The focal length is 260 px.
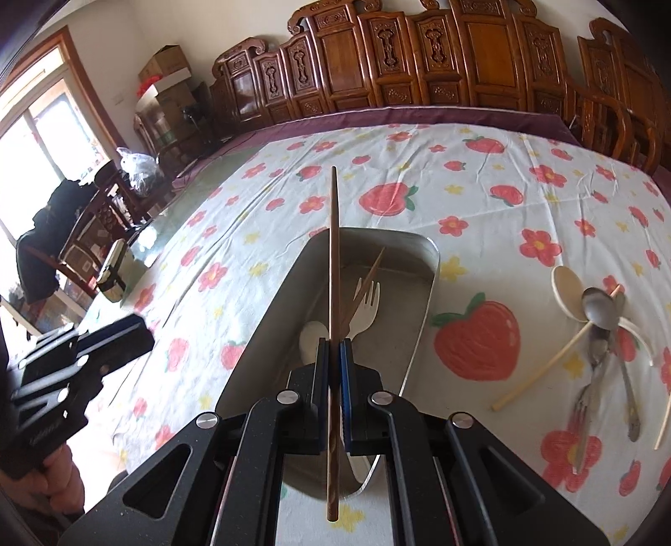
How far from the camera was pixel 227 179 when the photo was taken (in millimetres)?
598

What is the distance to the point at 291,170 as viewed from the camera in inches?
19.24

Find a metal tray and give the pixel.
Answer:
(423, 294)

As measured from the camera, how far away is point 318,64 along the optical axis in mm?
961

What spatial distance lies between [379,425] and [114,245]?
71.5 centimetres

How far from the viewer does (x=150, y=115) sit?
118.2 cm

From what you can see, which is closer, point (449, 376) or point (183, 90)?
point (449, 376)

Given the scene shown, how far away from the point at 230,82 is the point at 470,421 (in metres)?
1.937

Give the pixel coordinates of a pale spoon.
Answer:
(312, 338)

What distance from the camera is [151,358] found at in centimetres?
28.9

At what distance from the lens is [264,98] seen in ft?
4.022

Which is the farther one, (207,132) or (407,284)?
(207,132)

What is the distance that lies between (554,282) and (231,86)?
1904 millimetres

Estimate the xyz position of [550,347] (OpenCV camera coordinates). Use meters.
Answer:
(0.184, 0.054, 0.158)

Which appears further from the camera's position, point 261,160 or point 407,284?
point 261,160

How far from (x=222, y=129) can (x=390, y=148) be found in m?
1.669

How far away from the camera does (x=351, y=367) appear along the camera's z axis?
9.7cm

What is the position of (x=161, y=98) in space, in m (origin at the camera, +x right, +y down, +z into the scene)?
(-1.176, -1.258, 1.111)

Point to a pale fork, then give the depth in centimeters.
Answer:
[366,306], 23.0 centimeters

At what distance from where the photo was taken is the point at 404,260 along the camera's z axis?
23.4 centimetres
